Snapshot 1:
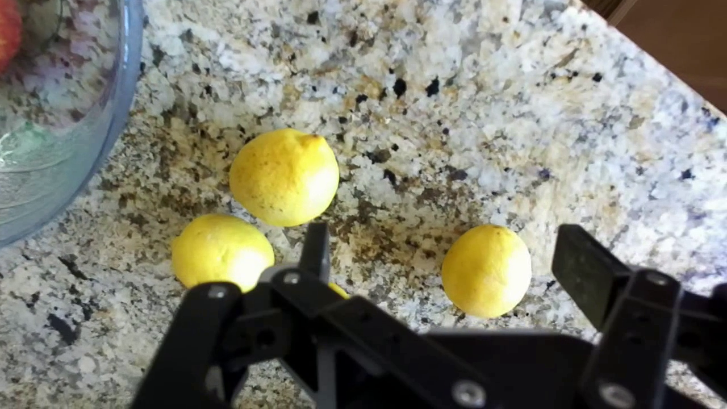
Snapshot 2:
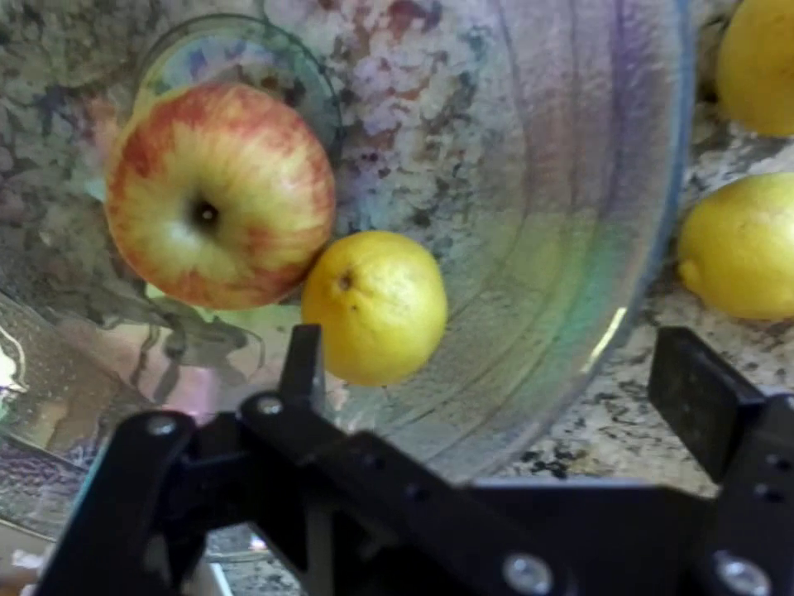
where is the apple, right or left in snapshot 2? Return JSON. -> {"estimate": "left"}
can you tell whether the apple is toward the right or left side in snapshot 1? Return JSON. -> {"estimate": "left"}
